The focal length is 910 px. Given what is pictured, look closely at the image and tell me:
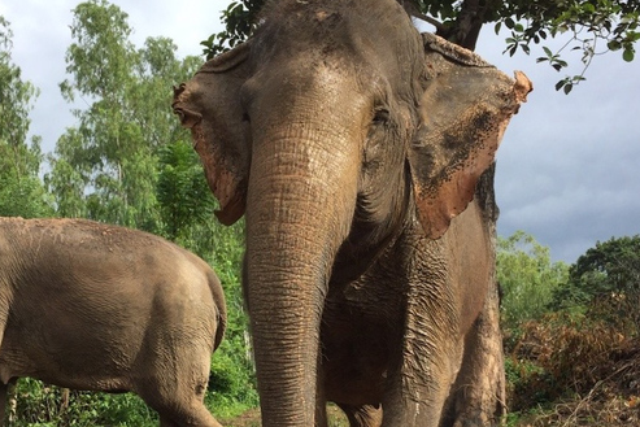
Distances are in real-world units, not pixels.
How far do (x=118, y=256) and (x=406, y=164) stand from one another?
4.99m

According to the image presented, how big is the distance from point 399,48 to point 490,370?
6.40 m

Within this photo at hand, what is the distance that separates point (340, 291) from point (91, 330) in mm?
4499

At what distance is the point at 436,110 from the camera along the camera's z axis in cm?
395

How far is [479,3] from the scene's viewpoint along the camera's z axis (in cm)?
976

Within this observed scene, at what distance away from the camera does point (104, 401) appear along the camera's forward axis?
424 inches

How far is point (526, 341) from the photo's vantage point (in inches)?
551

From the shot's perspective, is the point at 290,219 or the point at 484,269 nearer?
the point at 290,219

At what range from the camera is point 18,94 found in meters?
35.2

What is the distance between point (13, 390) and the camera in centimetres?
883

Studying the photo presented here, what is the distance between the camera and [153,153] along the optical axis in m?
34.4

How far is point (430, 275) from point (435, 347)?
327 millimetres

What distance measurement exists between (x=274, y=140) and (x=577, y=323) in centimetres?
1164

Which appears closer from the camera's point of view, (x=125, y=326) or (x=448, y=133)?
(x=448, y=133)

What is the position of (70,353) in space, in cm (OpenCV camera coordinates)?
(-225, 126, 809)

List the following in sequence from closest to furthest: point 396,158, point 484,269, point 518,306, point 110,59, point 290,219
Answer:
point 290,219 < point 396,158 < point 484,269 < point 110,59 < point 518,306

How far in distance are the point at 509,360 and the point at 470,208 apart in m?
8.47

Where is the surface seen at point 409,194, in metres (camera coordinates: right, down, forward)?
(0.38, -0.08, 3.89)

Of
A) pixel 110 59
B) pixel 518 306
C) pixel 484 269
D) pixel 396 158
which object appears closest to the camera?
pixel 396 158

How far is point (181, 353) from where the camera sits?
26.9 feet

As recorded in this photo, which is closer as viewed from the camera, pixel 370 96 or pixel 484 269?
pixel 370 96

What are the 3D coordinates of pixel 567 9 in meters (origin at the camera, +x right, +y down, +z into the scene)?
(2.34, -1.93, 8.82)

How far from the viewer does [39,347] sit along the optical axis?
8055 millimetres
